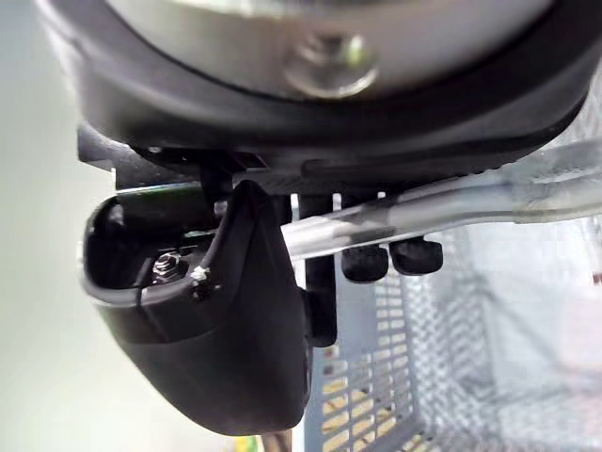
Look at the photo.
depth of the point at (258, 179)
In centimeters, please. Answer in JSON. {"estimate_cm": 8.0}
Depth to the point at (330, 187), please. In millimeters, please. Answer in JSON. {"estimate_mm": 91}
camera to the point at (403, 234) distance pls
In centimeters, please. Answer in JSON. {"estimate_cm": 10.3}
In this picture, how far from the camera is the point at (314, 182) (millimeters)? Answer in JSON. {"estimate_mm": 84}
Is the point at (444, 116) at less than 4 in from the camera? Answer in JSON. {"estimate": true}
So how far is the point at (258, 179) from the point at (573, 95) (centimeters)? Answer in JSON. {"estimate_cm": 7.2}
